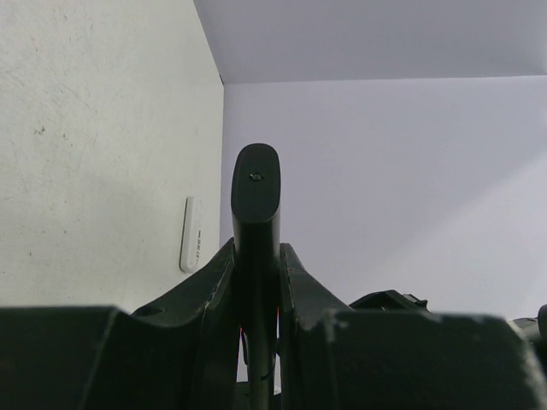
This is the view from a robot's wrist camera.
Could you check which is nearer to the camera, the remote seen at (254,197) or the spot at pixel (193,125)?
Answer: remote seen at (254,197)
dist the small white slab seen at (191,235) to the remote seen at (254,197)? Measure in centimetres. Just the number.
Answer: 50.1
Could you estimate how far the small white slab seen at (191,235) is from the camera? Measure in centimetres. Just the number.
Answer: 57.4
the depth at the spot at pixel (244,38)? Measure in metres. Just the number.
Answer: 0.812
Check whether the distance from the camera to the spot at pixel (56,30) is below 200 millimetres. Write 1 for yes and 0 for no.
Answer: 0
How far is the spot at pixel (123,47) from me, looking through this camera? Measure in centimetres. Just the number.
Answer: 37.8
